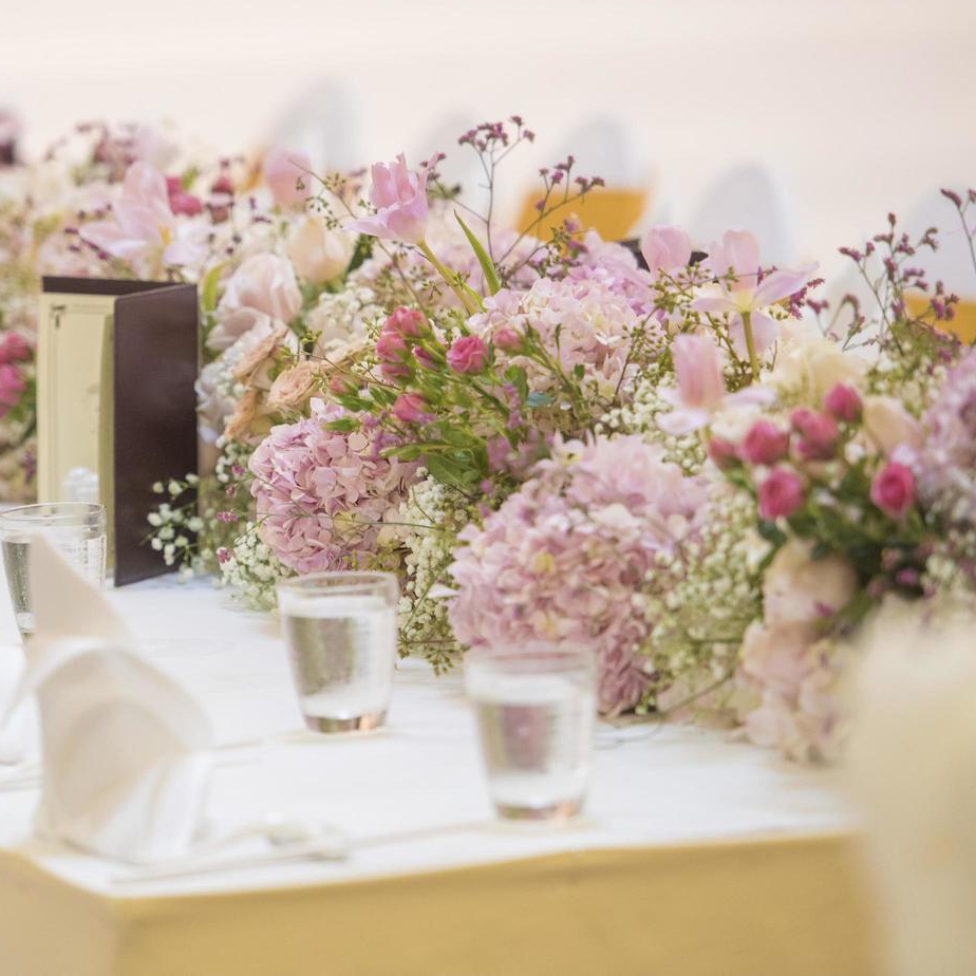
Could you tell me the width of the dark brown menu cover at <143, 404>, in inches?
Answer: about 4.5 in
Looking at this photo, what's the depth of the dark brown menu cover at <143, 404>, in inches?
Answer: about 79.2 in
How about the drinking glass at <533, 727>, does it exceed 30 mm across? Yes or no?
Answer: yes
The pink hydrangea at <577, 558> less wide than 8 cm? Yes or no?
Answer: no
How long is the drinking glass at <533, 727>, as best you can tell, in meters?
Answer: about 0.088 m
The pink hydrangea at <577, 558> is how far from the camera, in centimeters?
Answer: about 155.9 cm
